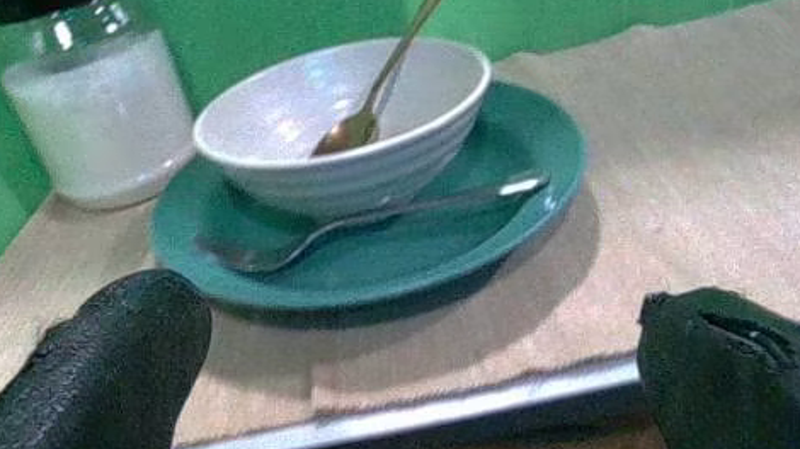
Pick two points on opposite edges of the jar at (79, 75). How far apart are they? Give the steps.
Real size ≈ 9.8 cm
Endpoints: (12, 103), (164, 42)
Size in pixels = √((164 - 12)² + (103 - 42)²) = 164 px
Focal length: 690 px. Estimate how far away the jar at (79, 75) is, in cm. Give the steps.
Distance = focal length × real size / size in pixels = 690 × 9.8 / 164 = 41.2 cm
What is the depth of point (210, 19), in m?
0.48
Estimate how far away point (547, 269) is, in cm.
29.4
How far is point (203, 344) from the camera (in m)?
0.10
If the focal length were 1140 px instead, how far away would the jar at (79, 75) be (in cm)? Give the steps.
Distance = focal length × real size / size in pixels = 1140 × 9.8 / 164 = 68.1 cm
